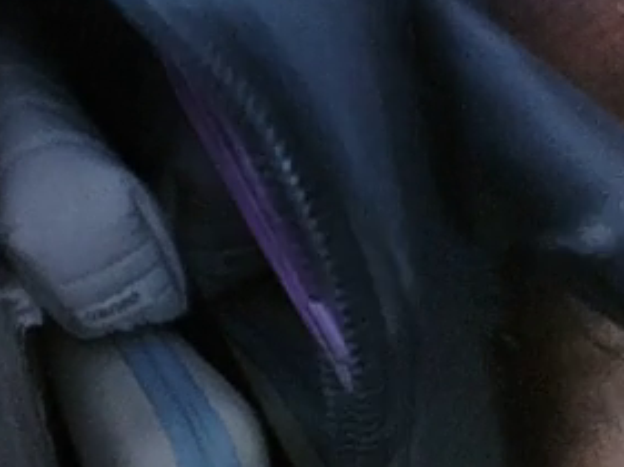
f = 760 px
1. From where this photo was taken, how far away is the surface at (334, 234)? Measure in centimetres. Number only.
8.6
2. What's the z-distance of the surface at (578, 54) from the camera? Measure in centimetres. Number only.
11.6
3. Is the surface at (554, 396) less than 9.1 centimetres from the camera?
no
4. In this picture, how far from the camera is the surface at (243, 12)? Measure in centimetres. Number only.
8.0
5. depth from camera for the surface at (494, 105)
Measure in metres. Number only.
0.094
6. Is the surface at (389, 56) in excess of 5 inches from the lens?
no
